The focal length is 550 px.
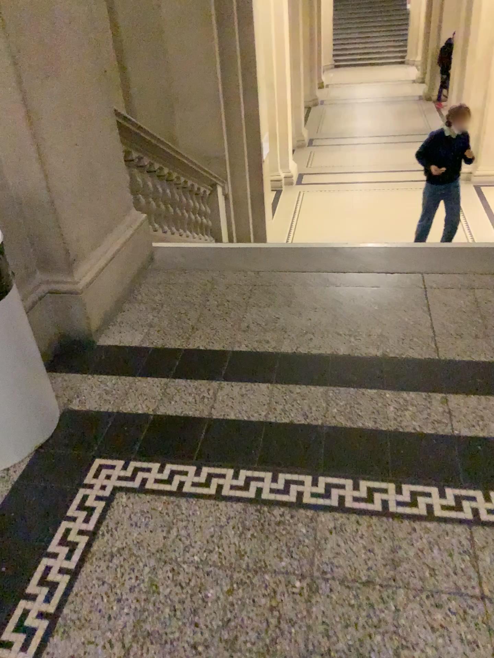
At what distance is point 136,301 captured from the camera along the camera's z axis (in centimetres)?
262

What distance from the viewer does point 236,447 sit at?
1768 mm

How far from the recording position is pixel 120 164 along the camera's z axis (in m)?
2.66

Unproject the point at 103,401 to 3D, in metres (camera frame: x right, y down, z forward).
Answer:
(-0.53, 0.29, 2.01)

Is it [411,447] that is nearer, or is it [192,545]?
[192,545]

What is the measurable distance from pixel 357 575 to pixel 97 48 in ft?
7.60

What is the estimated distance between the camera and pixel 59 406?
79.1 inches

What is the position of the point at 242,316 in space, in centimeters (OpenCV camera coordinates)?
(-2, -3, 243)

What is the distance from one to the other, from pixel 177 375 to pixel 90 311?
56 cm

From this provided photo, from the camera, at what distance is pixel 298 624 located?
1272mm

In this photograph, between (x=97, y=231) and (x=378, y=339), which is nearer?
(x=378, y=339)

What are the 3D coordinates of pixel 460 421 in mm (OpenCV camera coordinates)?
(701, 326, 1783)

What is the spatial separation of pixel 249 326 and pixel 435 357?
0.77 meters

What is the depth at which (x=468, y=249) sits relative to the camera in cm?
279

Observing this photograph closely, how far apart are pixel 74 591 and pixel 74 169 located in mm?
1550

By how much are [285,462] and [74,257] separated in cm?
121

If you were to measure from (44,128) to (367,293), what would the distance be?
1519mm

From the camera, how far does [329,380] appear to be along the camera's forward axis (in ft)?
6.59

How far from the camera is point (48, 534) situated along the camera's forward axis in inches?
60.2

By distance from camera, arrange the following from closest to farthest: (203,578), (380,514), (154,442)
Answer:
(203,578)
(380,514)
(154,442)

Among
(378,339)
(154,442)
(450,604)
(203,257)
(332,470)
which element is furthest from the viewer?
(203,257)

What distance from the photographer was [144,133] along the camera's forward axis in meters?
3.79

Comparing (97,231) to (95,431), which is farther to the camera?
(97,231)
